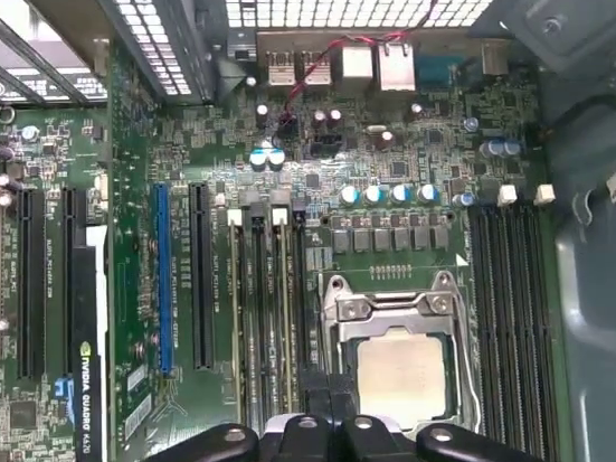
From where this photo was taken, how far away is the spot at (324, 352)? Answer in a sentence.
In camera coordinates, the spot at (324, 352) has a depth of 21.9 cm.
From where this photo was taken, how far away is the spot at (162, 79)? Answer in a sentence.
In camera coordinates, the spot at (162, 79) has a depth of 19.4 cm.
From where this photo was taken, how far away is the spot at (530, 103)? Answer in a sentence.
In camera coordinates, the spot at (530, 103) has a depth of 24.4 cm.
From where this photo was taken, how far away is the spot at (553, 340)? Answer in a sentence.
In camera coordinates, the spot at (553, 340) has a depth of 23.4 cm.
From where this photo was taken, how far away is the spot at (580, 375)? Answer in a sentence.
In camera coordinates, the spot at (580, 375) has a depth of 22.7 cm.
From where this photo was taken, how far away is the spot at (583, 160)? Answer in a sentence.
In camera coordinates, the spot at (583, 160) has a depth of 21.7 cm.
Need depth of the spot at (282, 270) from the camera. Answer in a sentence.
From the viewpoint of this photo, the spot at (282, 270) is 22.2 cm away.
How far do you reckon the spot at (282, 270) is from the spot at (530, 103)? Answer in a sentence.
As the crow flies, the spot at (282, 270) to the spot at (530, 103) is 16.4 cm.
